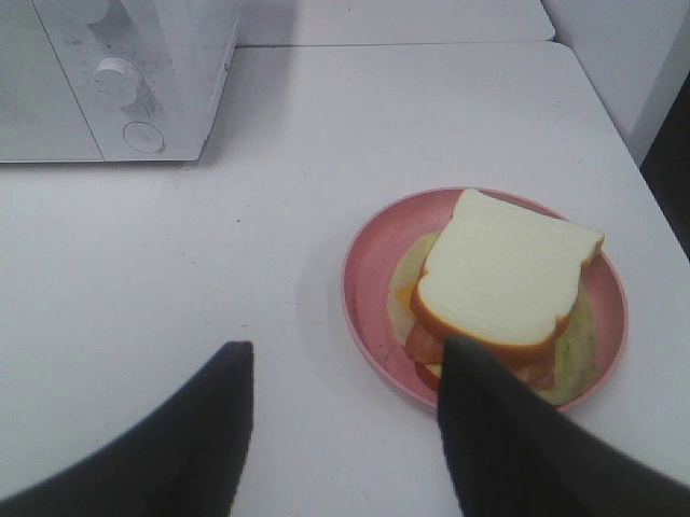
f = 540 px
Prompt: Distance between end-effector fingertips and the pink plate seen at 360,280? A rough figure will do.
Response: 32 cm

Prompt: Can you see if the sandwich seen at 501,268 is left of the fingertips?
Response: no

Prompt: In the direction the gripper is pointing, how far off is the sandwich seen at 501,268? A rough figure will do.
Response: 24 cm

